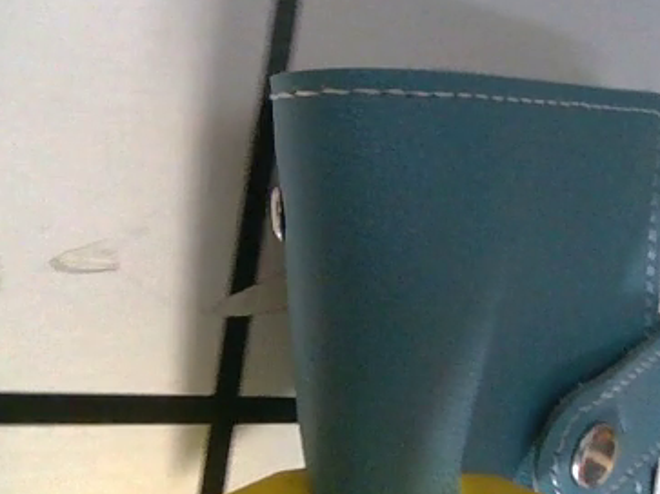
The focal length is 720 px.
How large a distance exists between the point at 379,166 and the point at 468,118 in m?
0.01

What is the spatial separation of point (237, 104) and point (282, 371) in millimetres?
38

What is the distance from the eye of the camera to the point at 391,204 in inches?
3.01

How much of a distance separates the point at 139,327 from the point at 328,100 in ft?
0.13

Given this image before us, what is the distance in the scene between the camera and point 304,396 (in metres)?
0.08

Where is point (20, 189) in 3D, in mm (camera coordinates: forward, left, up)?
(85, 36, 7)

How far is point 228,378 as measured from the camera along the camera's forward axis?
0.10 meters

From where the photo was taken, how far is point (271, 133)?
10.0cm

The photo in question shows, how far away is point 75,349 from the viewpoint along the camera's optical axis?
89mm

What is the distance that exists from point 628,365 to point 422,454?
0.139ft

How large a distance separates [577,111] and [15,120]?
70 millimetres

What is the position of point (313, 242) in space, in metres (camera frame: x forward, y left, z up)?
(0.076, 0.002, 0.000)

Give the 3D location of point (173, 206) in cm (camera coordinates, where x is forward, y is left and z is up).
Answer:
(9.4, 2.0, 0.5)

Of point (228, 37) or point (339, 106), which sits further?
point (228, 37)

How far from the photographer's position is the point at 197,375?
3.83 inches

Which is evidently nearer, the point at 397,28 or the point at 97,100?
the point at 97,100

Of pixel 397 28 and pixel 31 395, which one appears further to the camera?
pixel 397 28

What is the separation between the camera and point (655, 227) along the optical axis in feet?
0.36

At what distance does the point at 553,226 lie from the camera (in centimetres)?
9.4

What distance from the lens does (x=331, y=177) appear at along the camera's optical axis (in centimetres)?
7.5
